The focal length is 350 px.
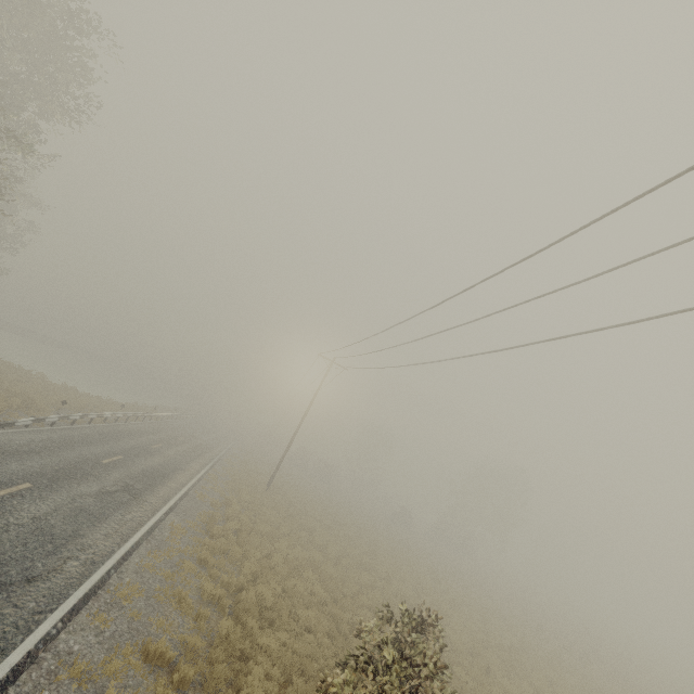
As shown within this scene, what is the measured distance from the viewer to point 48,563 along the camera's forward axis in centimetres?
797

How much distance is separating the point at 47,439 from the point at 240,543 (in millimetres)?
9758

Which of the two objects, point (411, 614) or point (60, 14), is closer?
point (411, 614)

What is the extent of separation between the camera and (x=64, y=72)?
16.9 metres

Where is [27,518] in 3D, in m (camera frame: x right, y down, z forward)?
(-8.38, 4.51, 9.10)

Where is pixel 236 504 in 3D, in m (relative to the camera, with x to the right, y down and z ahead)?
(-6.11, 8.75, 19.25)

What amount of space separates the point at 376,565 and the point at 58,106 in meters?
30.7

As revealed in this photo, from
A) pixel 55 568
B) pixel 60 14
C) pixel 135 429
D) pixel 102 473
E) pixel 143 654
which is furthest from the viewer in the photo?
pixel 135 429

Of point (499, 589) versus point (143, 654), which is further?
point (499, 589)

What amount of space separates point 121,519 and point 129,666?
598cm

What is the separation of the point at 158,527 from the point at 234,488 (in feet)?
38.1

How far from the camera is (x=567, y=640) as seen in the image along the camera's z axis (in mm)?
26172

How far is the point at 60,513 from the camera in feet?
33.1

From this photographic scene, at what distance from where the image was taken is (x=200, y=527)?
14.6 meters

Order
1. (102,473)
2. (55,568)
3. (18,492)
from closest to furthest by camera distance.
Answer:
(55,568), (18,492), (102,473)

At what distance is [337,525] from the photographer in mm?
28172

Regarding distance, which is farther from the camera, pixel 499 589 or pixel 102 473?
pixel 499 589

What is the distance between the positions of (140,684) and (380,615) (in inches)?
203
